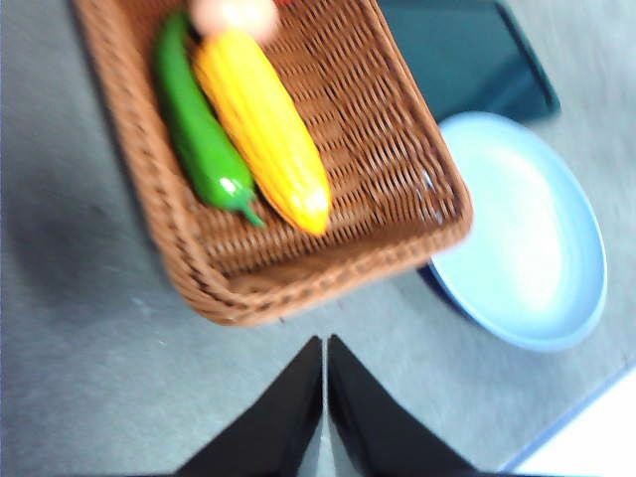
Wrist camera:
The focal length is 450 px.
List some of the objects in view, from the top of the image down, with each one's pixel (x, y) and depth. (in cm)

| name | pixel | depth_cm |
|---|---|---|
| dark green tray | [462, 55] | 46.0 |
| yellow vegetable | [247, 95] | 27.2 |
| green chili pepper | [220, 176] | 26.2 |
| brown wicker basket | [400, 198] | 32.8 |
| light blue plate | [531, 267] | 39.8 |
| white object | [599, 441] | 36.1 |

